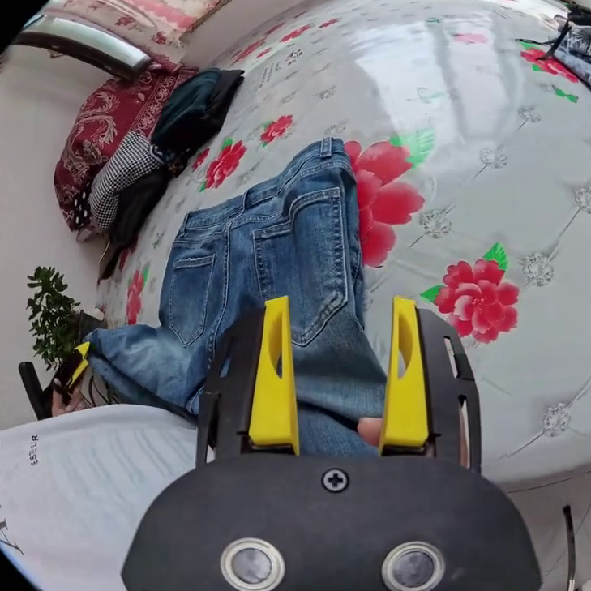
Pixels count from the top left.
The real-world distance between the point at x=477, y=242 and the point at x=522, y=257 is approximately 7 cm.
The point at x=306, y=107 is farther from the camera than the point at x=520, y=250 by 31 cm.
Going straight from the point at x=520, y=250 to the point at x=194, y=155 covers 119 cm.
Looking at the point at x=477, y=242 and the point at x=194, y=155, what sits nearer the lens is the point at x=477, y=242.
